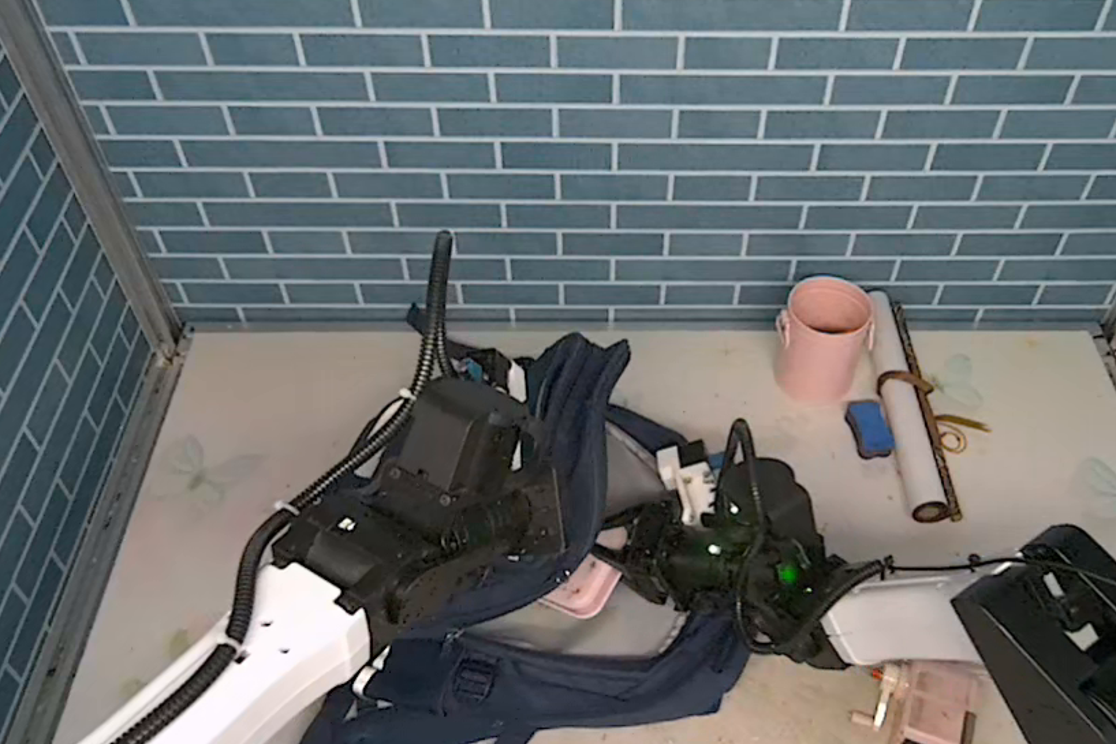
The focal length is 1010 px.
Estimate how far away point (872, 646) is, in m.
0.711
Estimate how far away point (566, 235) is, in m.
1.167
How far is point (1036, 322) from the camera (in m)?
1.284
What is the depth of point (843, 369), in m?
1.140
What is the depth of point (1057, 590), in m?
0.607
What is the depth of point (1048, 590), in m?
0.603
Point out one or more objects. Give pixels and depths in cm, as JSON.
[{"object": "pink metal bucket cup", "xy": [825, 332], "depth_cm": 108.4}, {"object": "rolled white paper scroll", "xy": [922, 460], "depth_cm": 107.8}, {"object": "blue whiteboard eraser", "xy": [874, 434], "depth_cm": 112.2}]
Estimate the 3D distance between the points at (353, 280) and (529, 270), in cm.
21.5
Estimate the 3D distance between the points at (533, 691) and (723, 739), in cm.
17.8
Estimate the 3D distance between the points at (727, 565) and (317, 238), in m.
0.641
